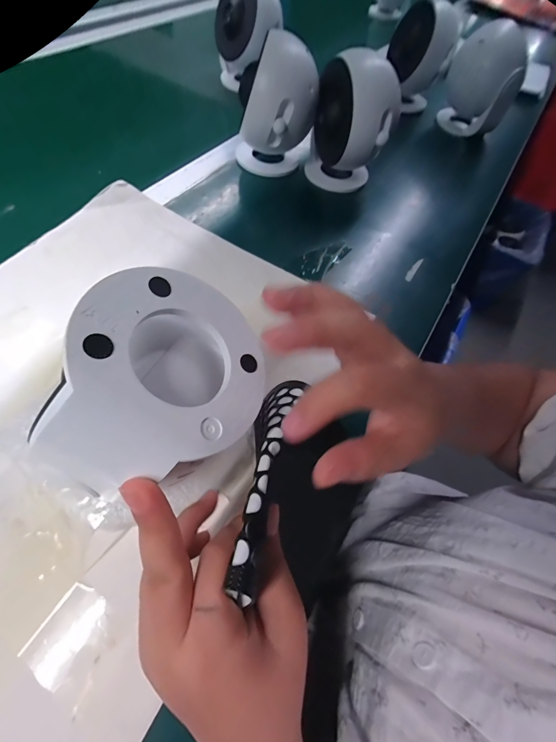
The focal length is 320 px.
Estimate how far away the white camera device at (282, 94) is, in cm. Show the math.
Edges: (284, 29), (267, 177)
Actual size ≈ 18.9 cm
Size in pixels = sqrt((284 - 267)^2 + (177 - 29)^2) = 149 px
Depth = focal length * actual size / size in pixels = 320 * 18.9 / 149 = 40.6 cm
